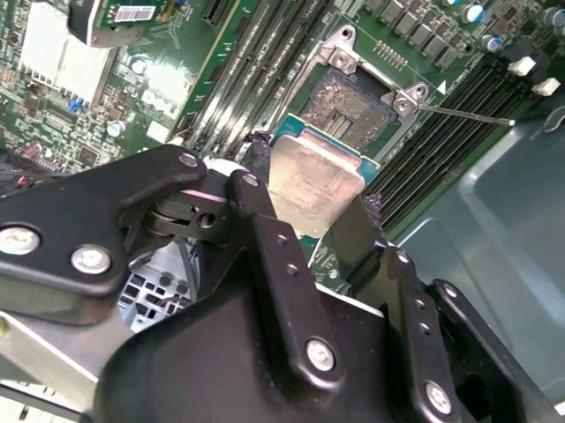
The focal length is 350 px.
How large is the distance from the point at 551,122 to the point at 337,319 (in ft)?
0.64

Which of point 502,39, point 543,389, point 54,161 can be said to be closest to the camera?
point 543,389

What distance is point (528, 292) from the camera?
15.9cm

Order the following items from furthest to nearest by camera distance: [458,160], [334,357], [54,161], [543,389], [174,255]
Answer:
[174,255] → [54,161] → [458,160] → [543,389] → [334,357]

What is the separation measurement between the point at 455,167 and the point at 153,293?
0.26 m

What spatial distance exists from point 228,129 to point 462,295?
16.5cm

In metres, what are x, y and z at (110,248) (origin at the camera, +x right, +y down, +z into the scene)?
(-0.032, 0.007, 0.065)

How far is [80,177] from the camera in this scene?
7.6 cm

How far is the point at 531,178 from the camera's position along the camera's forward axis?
19.2 centimetres

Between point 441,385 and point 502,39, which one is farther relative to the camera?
point 502,39

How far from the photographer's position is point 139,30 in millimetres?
177

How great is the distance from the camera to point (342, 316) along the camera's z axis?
84 mm

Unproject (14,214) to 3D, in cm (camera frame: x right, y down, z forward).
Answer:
(-4.7, 0.1, 6.0)

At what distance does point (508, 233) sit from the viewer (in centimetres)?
18.5

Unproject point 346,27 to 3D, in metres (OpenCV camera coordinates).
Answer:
(0.036, -0.101, 0.192)

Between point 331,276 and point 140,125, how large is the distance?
18.3 centimetres

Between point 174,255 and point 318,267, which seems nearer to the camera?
point 318,267

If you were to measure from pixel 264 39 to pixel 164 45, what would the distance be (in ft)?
0.20

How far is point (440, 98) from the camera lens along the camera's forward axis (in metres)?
0.21

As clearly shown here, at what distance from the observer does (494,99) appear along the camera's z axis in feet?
0.67

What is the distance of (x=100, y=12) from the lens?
0.443 ft

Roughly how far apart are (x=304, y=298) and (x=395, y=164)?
0.594 ft
